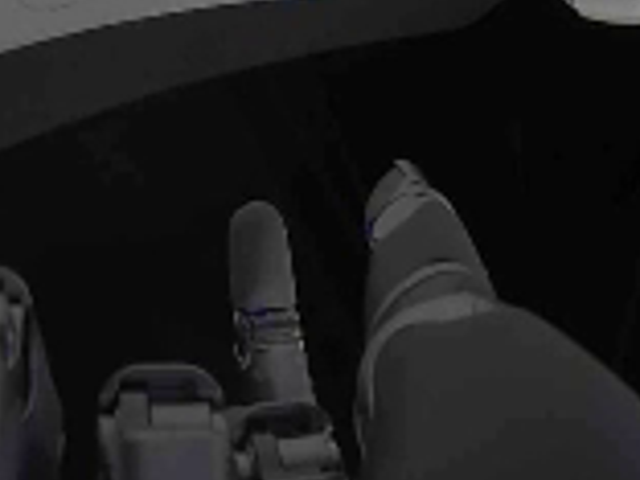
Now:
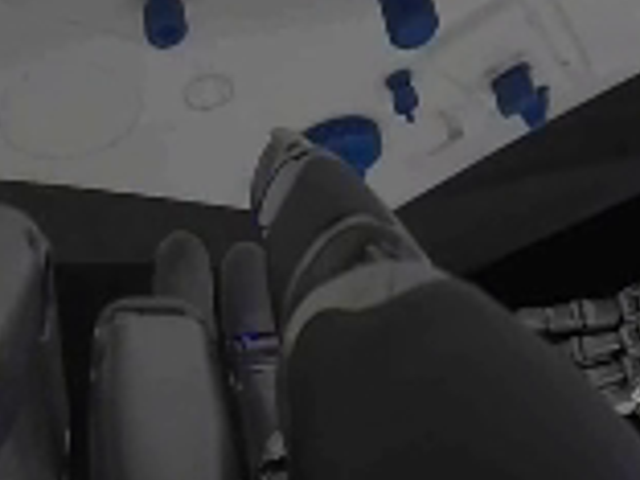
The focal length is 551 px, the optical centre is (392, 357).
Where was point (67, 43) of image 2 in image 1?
out of view
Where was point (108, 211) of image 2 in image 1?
[126, 42]
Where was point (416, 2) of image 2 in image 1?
out of view
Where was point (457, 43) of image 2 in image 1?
out of view
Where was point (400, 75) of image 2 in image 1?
out of view
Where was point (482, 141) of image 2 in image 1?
out of view
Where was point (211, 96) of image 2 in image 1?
out of view
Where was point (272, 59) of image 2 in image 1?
out of view
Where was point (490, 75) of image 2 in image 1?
out of view
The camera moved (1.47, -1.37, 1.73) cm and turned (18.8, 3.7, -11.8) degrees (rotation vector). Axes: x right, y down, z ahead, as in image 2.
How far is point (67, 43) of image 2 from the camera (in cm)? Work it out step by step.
Match in image 1: out of view, so can't triangulate
Estimated depth: about 16.2 cm
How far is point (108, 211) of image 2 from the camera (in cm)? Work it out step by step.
Match in image 1: (126, 42)
Lens distortion: too large to triangulate
Estimated depth: about 30.1 cm
